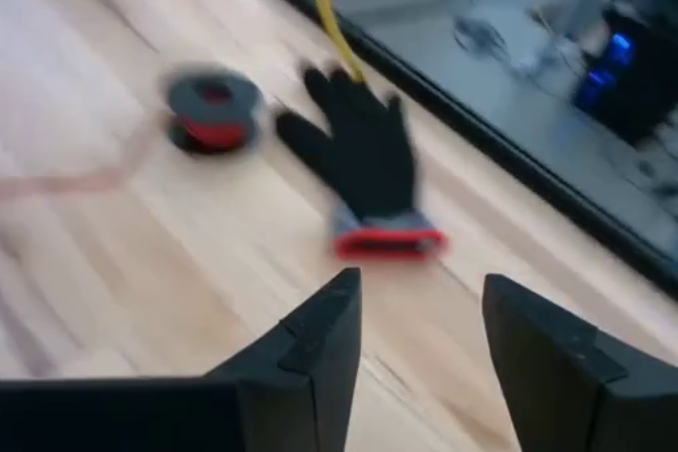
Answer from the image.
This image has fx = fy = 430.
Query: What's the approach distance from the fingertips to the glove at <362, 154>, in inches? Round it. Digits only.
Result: 9
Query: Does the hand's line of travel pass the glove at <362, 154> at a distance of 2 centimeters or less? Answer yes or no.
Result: No
